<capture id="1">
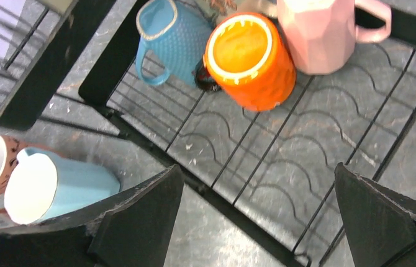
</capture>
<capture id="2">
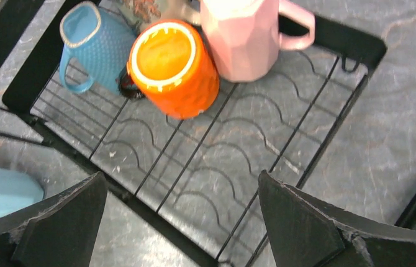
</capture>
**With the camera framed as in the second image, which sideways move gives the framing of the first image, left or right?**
left

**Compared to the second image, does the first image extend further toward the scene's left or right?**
left

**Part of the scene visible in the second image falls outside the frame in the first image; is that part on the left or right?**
right

